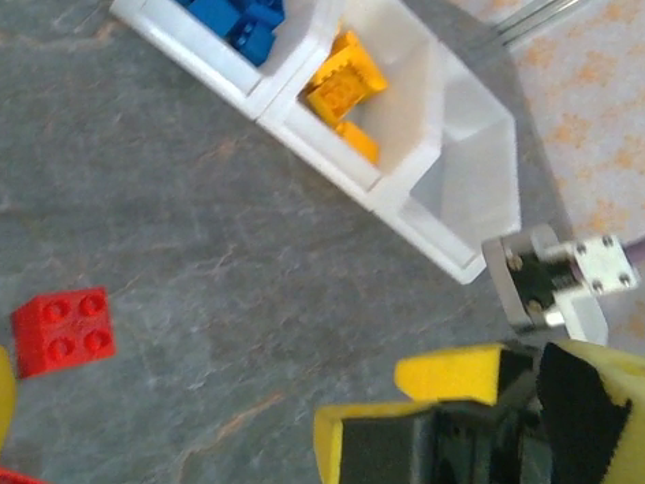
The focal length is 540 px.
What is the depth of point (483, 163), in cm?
52.6
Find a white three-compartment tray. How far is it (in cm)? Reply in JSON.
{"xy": [443, 179], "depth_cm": 55.1}
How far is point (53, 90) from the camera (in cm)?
31.7
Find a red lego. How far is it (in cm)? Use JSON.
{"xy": [60, 327], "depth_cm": 23.1}
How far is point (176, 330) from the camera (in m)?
0.306
